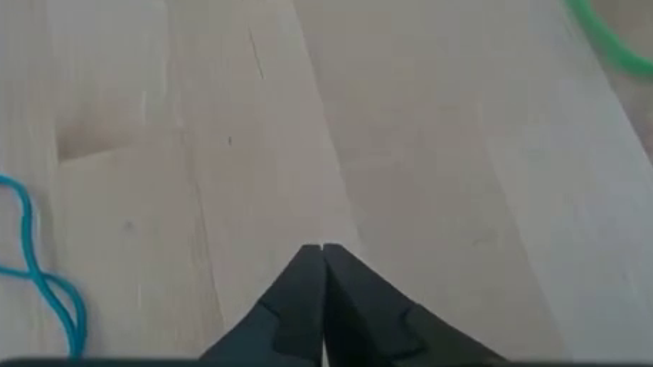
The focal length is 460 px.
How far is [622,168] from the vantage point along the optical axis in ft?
0.503

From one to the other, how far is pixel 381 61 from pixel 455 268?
0.243 ft

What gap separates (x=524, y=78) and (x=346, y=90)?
5.9 centimetres

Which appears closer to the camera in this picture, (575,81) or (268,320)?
(268,320)

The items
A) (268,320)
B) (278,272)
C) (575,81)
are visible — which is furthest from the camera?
(575,81)

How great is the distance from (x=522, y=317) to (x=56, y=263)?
143mm

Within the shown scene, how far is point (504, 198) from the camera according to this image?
150 mm

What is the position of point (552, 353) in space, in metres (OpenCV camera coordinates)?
(0.062, 0.047, 0.134)

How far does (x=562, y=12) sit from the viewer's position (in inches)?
6.81

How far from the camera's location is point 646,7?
0.173m

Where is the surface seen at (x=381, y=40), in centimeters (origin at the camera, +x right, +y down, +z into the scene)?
(1.9, -5.0, 16.9)

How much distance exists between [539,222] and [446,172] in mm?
31

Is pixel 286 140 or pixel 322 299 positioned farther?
pixel 286 140

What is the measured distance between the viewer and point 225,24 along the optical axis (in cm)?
17.1

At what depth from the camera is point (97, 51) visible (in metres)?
0.167

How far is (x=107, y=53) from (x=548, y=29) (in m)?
0.158

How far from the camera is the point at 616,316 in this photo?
0.138 m

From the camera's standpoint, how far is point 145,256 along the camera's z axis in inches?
5.56

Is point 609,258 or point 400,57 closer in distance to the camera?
point 609,258

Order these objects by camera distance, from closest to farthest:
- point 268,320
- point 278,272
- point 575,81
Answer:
point 268,320, point 278,272, point 575,81

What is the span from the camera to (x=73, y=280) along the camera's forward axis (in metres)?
0.138

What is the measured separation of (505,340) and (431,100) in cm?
7.8

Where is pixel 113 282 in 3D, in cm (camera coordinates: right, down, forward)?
(-6.7, 3.1, 13.8)
